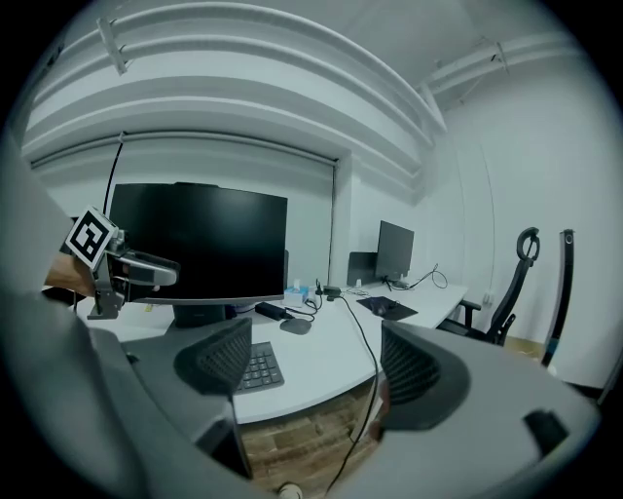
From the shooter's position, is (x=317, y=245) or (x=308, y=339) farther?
(x=317, y=245)

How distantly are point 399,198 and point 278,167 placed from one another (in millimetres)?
1226

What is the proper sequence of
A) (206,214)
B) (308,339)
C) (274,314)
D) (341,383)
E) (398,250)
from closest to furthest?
(341,383) → (206,214) → (308,339) → (274,314) → (398,250)

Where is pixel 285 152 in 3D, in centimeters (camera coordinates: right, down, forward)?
(-22.1, -74.5, 101.9)

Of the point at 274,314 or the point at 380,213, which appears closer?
the point at 274,314

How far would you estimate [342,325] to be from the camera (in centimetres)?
51.6

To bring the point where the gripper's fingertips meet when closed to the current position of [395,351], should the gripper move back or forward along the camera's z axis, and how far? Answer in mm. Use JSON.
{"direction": "back", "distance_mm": 43}

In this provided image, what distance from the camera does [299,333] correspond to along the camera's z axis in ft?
1.449

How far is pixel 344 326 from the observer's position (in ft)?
1.659

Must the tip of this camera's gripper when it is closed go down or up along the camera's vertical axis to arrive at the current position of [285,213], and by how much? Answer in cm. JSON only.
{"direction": "up", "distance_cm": 16.2}

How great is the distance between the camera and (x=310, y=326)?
46.2 cm

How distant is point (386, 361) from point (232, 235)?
42.3 cm

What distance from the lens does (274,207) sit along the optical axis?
43.6cm

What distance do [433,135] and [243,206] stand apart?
2.112 metres

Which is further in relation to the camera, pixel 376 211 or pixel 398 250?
pixel 376 211

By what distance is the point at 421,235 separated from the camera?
1.491 metres

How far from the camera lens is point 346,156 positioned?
42.87 inches

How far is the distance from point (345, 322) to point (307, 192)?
3.120ft

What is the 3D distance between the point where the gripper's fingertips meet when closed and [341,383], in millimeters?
294

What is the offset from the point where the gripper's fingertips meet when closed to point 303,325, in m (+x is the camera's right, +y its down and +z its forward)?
(-0.030, 0.206, 0.358)

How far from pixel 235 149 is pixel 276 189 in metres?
0.426

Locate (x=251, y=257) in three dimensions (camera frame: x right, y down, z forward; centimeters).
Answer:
(-18.0, 2.7, 40.5)

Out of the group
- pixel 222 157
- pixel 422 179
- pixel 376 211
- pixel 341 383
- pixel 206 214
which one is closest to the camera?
pixel 341 383

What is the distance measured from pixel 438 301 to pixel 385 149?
1.374m

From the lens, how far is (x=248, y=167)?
91.3 centimetres

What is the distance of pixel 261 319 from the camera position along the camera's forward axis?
1.694 feet

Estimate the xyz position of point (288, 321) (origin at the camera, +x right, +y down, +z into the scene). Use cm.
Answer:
(-9.0, 25.7, 48.7)
